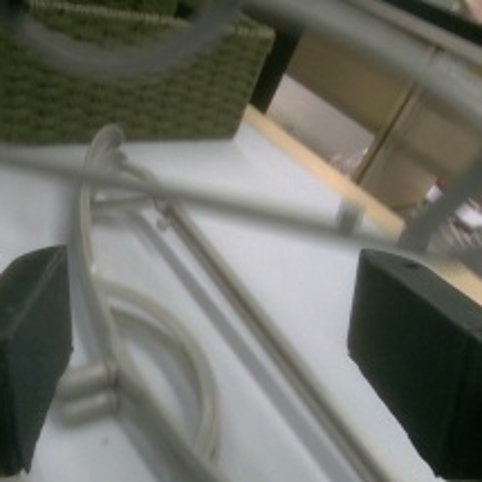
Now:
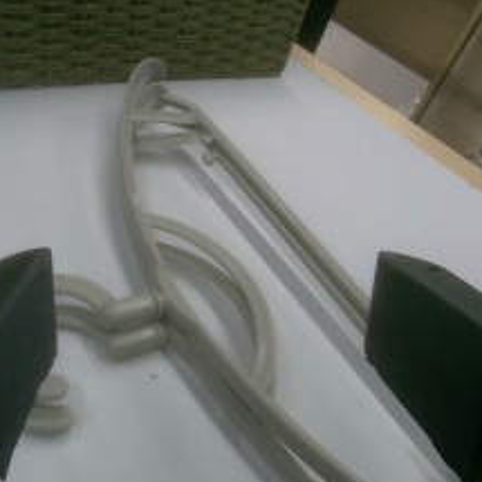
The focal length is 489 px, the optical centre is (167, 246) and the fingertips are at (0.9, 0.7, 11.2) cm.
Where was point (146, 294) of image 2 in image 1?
[100, 362]
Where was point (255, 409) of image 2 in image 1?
[196, 474]
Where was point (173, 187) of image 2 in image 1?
[129, 251]
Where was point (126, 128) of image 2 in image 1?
[85, 192]
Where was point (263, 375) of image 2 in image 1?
[208, 436]
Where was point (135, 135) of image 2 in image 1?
[94, 199]
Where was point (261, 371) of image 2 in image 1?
[206, 431]
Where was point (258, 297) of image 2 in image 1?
[203, 360]
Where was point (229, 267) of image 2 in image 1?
[177, 332]
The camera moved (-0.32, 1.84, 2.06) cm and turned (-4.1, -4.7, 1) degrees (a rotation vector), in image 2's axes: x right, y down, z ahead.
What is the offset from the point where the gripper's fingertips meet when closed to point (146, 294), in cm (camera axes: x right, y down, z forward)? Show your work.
Same point in image 1: (100, 362)
Lens distortion: small
Without the rotation = (100, 362) rotated by (4.1, 4.7, -1) degrees = (143, 326)
Parallax in y = 326 - 294 = 32 px
Pixels from centre = 326 - 246 = 80 px
Depth = (focal length * move down - pixels from centre * move ahead) / parallax = (489 * 1.84 - 80 * 2.06) / 32 = (899.76 - 164.8) / 32 = 734.96 / 32 = 23.0 cm
Right of the camera = (x - centre x) * depth / focal length = (146 - 167) * 23.0 / 489 = -1.0 cm
Down from the camera = (y - centre y) * depth / focal length = (294 - 246) * 23.0 / 489 = 2.3 cm
From the fingertips = (right, down, depth) - fingertips = (-1.0, 2.3, 23.0) - (0.9, 0.7, 11.2) = (-1.9, 1.6, 11.8) cm
Between the fingers? no
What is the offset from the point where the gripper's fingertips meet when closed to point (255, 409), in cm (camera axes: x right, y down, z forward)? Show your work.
Same point in image 1: (196, 474)
Lens distortion: small
Without the rotation = (196, 474) rotated by (4.1, 4.7, -1) degrees = (239, 434)
Parallax in y = 434 - 409 = 25 px
Pixels from centre = 434 - 246 = 188 px
Depth = (focal length * move down - pixels from centre * move ahead) / parallax = (489 * 1.84 - 188 * 2.06) / 25 = (899.76 - 387.28) / 25 = 512.48 / 25 = 20.5 cm
Right of the camera = (x - centre x) * depth / focal length = (255 - 167) * 20.5 / 489 = 3.7 cm
Down from the camera = (y - centre y) * depth / focal length = (409 - 246) * 20.5 / 489 = 6.8 cm
From the fingertips = (right, down, depth) - fingertips = (3.7, 6.8, 20.5) - (0.9, 0.7, 11.2) = (2.8, 6.1, 9.3) cm
Between the fingers? no
